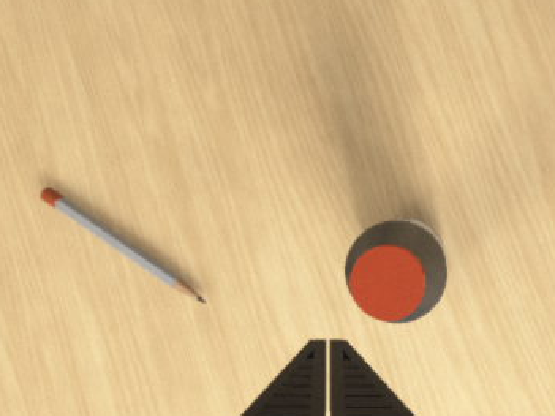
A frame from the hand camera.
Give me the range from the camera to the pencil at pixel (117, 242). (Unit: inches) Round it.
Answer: 17
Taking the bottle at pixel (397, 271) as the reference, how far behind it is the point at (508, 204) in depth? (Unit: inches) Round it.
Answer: 5
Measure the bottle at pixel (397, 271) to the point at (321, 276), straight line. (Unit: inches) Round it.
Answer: 6
